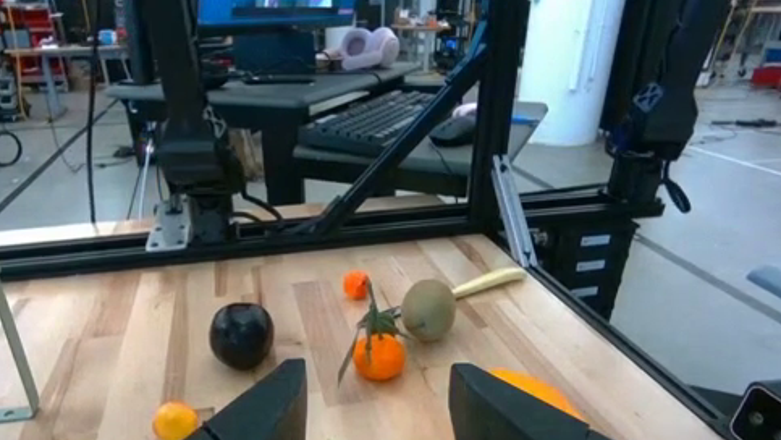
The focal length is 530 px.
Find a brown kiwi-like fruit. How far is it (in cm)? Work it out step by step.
Pixel: (429, 303)
Opposite edges: (428, 280), (428, 340)
Size in pixels = 340 - 280 = 60 px
True size ~ 5.7 cm
Depth = focal length * true size / size in pixels = 530 * 5.7 / 60 = 50.4 cm
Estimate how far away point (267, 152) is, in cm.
93.8
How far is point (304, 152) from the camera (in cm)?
89.5
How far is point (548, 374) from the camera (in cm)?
44.5
